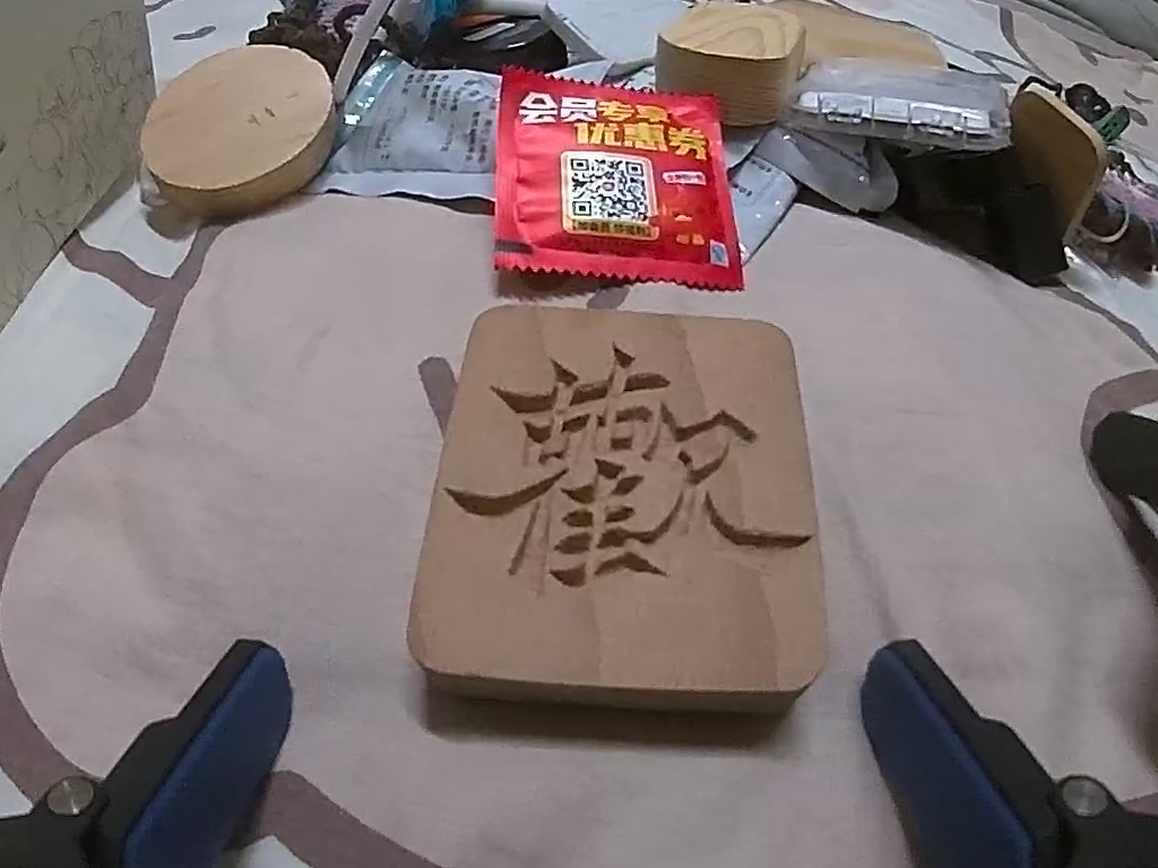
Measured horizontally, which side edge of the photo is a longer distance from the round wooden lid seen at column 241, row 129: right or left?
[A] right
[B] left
[A]
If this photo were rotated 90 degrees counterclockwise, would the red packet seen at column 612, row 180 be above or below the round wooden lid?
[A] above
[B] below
[A]
